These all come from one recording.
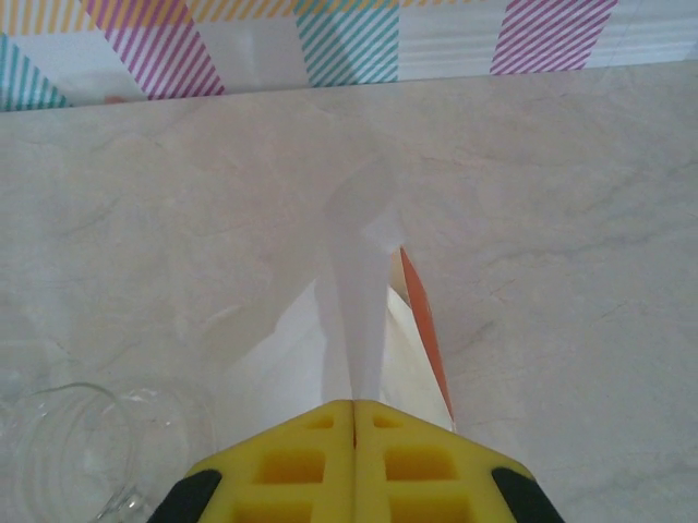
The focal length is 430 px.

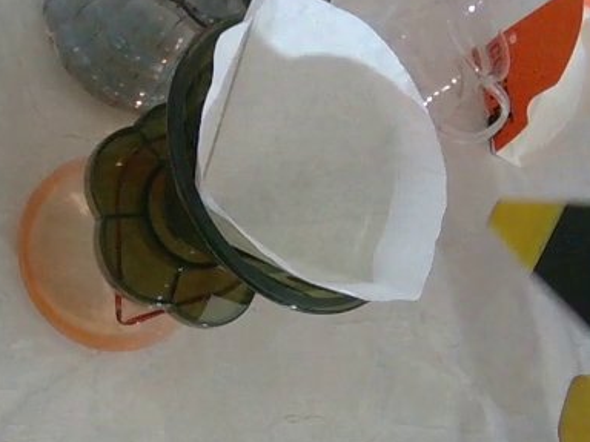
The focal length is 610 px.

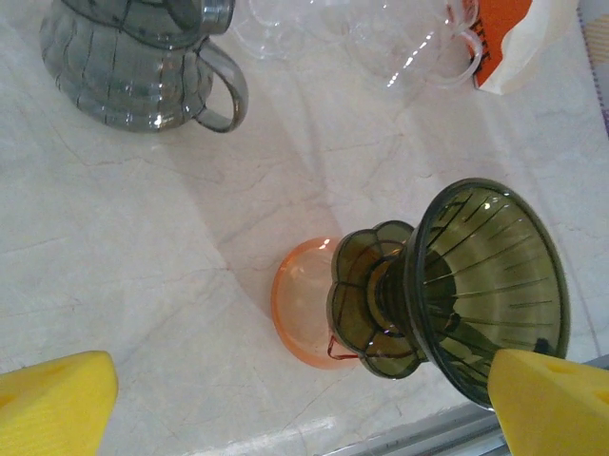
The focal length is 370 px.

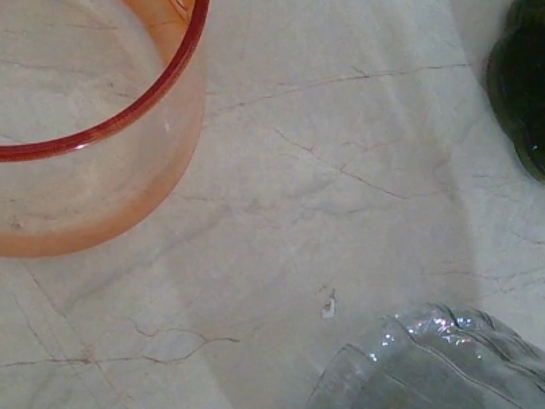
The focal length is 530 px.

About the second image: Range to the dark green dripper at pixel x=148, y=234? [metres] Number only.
0.238
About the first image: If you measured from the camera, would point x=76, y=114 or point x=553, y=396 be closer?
point x=553, y=396
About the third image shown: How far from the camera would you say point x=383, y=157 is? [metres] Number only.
0.376
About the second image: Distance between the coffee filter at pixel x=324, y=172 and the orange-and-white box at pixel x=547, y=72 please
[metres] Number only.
0.426
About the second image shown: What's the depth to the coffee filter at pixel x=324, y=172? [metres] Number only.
0.238
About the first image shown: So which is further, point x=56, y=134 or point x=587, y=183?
point x=56, y=134
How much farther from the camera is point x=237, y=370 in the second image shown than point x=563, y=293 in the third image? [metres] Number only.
0.168
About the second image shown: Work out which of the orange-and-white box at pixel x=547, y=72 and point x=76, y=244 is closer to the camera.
point x=76, y=244
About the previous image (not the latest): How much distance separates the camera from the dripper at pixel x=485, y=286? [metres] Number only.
0.216
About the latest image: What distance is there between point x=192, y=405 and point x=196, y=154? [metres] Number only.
0.087
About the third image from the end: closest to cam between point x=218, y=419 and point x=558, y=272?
point x=558, y=272
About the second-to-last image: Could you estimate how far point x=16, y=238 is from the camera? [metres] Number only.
0.223
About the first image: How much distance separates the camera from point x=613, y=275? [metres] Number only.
0.331
